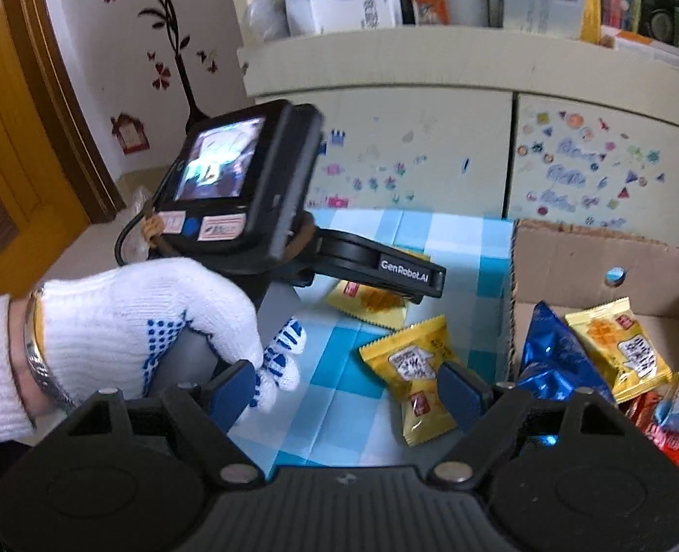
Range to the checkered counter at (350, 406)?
About 24.3 centimeters
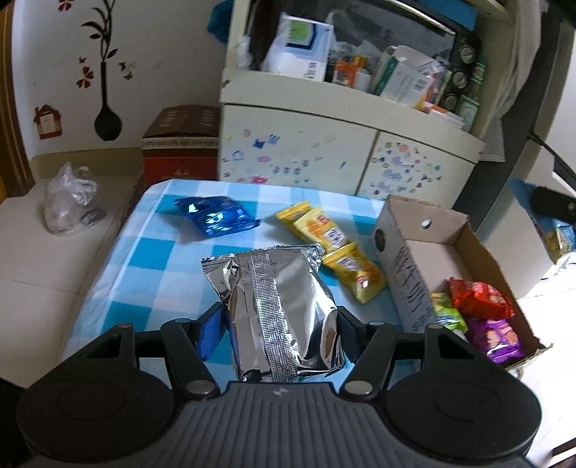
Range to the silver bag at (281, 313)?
About 12.0 centimeters
